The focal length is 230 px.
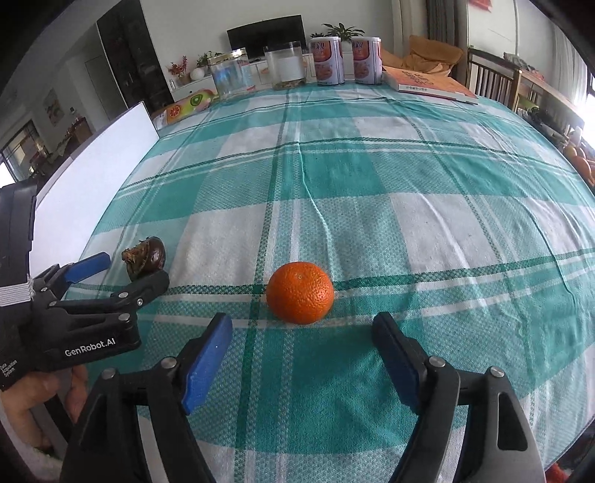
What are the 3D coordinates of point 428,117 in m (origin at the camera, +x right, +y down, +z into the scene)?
(0.196, -0.213, 0.264)

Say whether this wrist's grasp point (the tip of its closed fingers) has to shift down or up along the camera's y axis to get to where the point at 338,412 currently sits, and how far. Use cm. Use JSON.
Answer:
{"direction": "down", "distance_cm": 4.1}

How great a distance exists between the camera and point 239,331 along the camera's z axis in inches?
4.94

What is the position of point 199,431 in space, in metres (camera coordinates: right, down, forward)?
(-0.057, 0.099, 0.090)

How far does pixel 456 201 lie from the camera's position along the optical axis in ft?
0.531

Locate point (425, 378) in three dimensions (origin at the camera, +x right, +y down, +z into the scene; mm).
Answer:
(43, 43, 62)

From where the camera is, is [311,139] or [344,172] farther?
[311,139]

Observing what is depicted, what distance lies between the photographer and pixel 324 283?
114mm

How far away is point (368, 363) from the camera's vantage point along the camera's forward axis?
0.106 m

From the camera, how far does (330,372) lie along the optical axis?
106mm

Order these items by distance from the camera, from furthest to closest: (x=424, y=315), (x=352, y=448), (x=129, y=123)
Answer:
(x=129, y=123) → (x=424, y=315) → (x=352, y=448)

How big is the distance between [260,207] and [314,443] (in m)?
0.171

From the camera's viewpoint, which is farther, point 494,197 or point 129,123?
point 129,123

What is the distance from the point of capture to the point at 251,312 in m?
0.132

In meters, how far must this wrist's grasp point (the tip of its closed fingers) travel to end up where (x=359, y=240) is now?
0.064

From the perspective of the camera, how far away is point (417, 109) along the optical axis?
28.4 centimetres

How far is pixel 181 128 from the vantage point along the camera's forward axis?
1.251 ft

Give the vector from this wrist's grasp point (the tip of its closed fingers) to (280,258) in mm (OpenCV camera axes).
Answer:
(-15, -35, 23)

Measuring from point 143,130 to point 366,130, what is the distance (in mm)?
408

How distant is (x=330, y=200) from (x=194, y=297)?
4.94 inches

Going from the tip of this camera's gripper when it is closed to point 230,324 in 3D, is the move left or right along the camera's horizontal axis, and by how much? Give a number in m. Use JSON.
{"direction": "left", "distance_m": 0.040}

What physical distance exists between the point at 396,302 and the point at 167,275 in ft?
0.523

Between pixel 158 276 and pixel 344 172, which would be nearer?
pixel 158 276

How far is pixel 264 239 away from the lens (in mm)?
163

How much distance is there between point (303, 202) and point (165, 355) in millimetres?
153

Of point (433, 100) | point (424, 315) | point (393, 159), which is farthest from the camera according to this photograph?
point (433, 100)

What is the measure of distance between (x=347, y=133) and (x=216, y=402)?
0.286m
